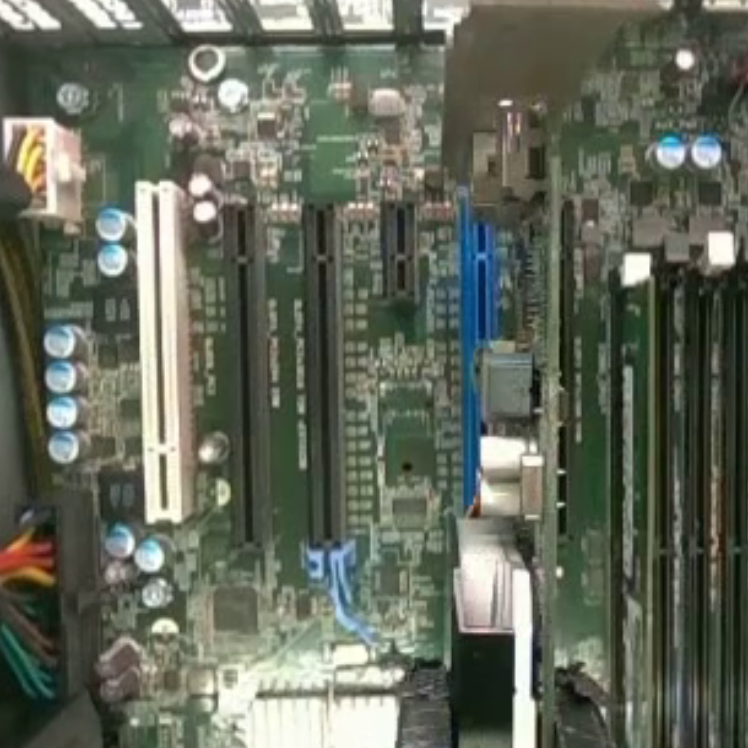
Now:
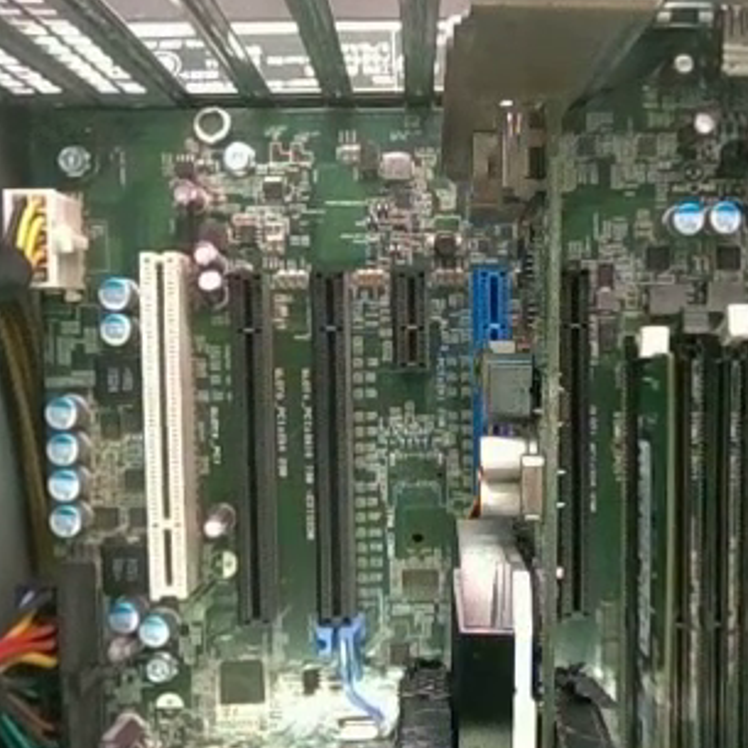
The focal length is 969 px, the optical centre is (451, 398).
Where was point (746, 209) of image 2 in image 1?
[727, 145]
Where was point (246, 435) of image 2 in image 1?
[240, 364]
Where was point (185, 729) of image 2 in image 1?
[180, 654]
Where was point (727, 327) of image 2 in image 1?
[707, 257]
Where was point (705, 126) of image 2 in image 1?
[685, 62]
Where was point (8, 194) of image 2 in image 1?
[8, 124]
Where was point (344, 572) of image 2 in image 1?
[335, 499]
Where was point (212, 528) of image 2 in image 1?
[206, 454]
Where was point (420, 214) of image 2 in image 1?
[410, 150]
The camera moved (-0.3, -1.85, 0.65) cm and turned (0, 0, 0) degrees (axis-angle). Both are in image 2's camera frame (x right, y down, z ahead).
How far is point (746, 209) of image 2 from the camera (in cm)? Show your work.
In image 1: (727, 145)
Lens distortion: small
Without the rotation = (727, 145) rotated by (0, 0, 0) degrees = (727, 145)
Disparity in y = 145 − 209 = -64 px
Pixels from centre = 145 − 398 = -253 px
Depth = (focal length × move down − pixels from centre × move ahead) ÷ disparity = (969 × (-1.85) − (-253) × 0.65) ÷ (-64) = (-1792.65 − (-164.45)) ÷ (-64) = -1628.2 ÷ (-64) = 25.4 cm
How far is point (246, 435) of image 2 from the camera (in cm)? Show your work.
In image 1: (240, 364)
Lens distortion: small
Without the rotation = (240, 364) rotated by (0, 0, 0) degrees = (240, 364)
Disparity in y = 364 − 435 = -71 px
Pixels from centre = 364 − 398 = -34 px
Depth = (focal length × move down − pixels from centre × move ahead) ÷ disparity = (969 × (-1.85) − (-34) × 0.65) ÷ (-71) = (-1792.65 − (-22.1)) ÷ (-71) = -1770.55 ÷ (-71) = 24.9 cm
